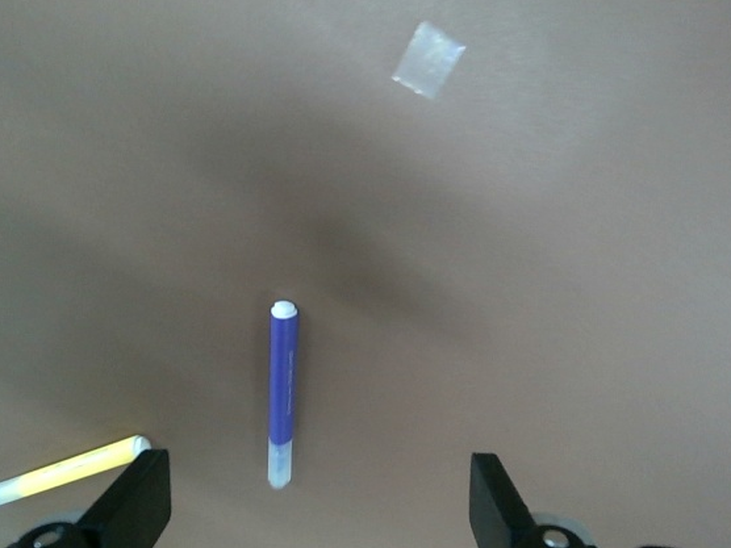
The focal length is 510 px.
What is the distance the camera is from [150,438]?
13.36 inches

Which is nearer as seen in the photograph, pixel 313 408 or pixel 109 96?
pixel 109 96

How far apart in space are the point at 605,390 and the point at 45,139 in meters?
0.357

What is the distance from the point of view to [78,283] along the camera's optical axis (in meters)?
0.300

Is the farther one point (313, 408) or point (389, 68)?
point (313, 408)

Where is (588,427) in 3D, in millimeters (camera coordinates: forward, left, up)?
(329, -143, -99)

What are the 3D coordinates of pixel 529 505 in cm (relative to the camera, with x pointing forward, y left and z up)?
(35.3, -11.3, -16.0)

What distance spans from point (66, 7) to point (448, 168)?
0.685 feet

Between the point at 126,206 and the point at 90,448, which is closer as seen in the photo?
the point at 126,206

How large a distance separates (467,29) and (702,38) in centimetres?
11.3

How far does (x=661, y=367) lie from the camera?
12.26 inches

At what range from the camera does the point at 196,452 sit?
0.343 metres

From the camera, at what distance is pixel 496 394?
12.65 inches

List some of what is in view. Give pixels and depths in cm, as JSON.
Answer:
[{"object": "yellow pen", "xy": [61, 472], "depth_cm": 33.9}, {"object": "purple pen", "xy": [283, 392], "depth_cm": 31.5}]

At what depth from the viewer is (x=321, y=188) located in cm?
27.7

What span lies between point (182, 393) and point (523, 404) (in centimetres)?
21.8

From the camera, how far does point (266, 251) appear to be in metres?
0.291

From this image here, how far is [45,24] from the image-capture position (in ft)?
0.817
